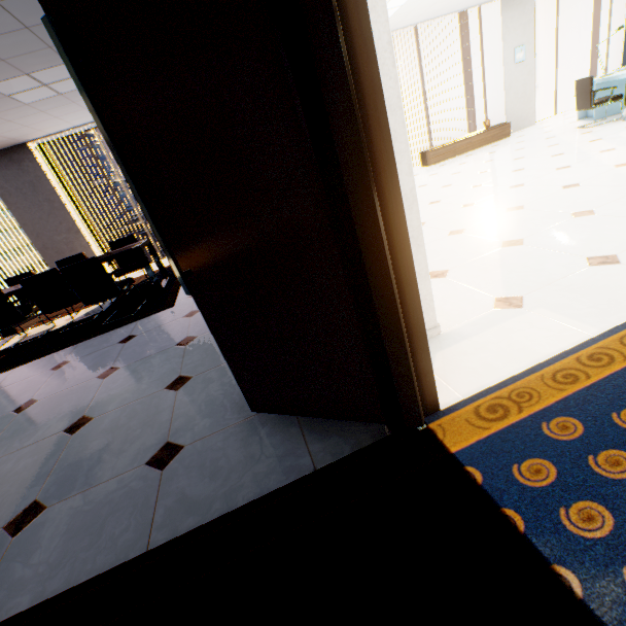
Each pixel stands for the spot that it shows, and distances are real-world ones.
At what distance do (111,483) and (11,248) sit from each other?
3165 inches

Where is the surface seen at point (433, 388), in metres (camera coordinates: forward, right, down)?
(1.44, 0.53, 0.34)

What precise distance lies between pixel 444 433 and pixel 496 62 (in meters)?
11.0

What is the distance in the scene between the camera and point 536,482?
1.10 m

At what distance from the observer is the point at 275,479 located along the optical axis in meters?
1.45

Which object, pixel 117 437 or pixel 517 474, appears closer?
pixel 517 474

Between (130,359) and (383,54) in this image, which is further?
(130,359)

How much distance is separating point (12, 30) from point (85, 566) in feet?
15.0

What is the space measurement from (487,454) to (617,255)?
190 cm

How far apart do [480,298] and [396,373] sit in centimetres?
126

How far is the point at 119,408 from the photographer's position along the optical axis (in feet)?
7.96

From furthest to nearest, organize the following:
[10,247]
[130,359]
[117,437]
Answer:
[10,247]
[130,359]
[117,437]

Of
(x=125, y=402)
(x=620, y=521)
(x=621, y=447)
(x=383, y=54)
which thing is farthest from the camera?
(x=125, y=402)

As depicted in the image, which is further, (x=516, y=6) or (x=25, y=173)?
(x=516, y=6)

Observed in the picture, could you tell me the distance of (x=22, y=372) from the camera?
12.7ft

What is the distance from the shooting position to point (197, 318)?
364 centimetres

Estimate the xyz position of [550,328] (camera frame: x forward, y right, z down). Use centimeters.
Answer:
(176, 128, 9)

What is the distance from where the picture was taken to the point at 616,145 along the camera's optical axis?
4.67m

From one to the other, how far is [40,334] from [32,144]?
4276 mm

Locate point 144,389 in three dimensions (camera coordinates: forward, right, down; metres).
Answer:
(2.56, -1.30, 0.60)

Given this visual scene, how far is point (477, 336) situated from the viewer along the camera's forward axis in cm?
189

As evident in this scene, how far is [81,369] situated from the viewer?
3.36 metres

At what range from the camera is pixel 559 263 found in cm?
233
